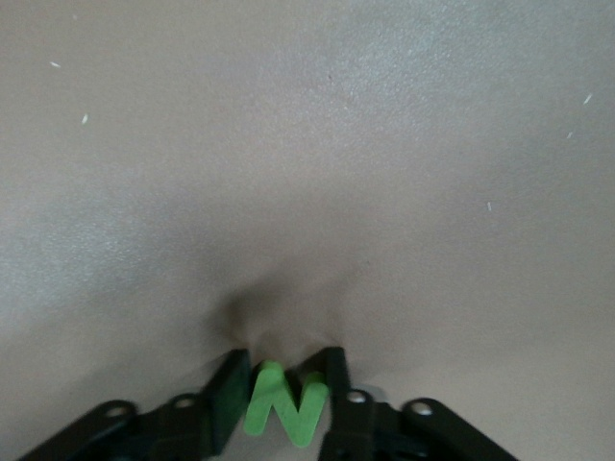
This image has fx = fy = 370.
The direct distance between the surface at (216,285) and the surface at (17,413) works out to 4.1in.
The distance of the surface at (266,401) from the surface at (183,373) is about 1.5in.
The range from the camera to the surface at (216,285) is 5.8in.
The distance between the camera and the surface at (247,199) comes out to 5.6in.
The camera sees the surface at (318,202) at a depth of 5.6in.
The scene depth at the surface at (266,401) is 5.9in.
